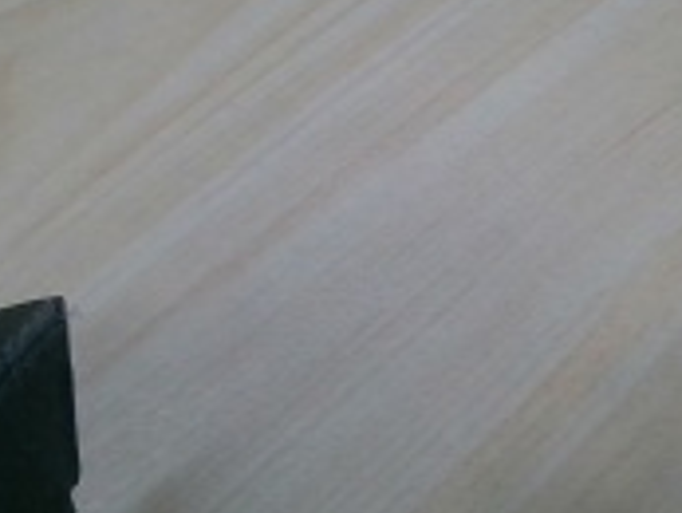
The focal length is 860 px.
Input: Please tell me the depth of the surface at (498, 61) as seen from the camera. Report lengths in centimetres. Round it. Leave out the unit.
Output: 16
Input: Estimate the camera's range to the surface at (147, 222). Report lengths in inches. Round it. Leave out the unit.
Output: 6
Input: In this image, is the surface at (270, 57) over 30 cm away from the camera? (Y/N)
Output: N
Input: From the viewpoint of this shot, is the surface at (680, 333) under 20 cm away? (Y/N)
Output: Y
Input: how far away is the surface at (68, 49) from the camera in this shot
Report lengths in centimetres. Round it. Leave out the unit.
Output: 16
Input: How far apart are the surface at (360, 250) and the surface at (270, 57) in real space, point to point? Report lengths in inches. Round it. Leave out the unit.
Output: 2
